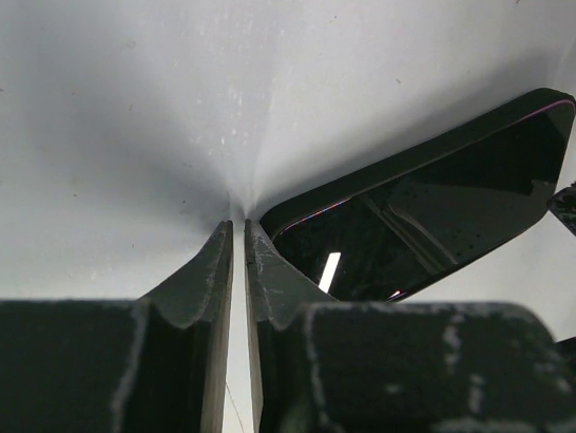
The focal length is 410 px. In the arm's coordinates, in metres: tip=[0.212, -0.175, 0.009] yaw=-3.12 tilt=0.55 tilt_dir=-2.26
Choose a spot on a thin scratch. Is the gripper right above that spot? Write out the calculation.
Thin scratch: pixel (240, 416)
Where the gripper would land: (234, 228)
Gap right in the picture ≈ 0.002 m
Gap up in the picture ≈ -0.112 m
Picture right, in the arm's axes = (cos(yaw), sin(yaw)) = (cos(-3.12), sin(-3.12)) = (-1.000, -0.022)
Picture up, in the arm's axes = (-sin(yaw), cos(yaw)) = (0.022, -1.000)
Move = gap right × picture right + gap up × picture up = 0.002 × (-1.000, -0.022) + (-0.112) × (0.022, -1.000) = (-0.004, 0.112) m
New position = tip + move = (0.212, -0.175) + (-0.004, 0.112) = (0.208, -0.063) m
Distance to move = √((-0.004)² + 0.112²) = 0.112 m
Lined up (within 0.02 m)? 0.112 ≥ 0.02, so no
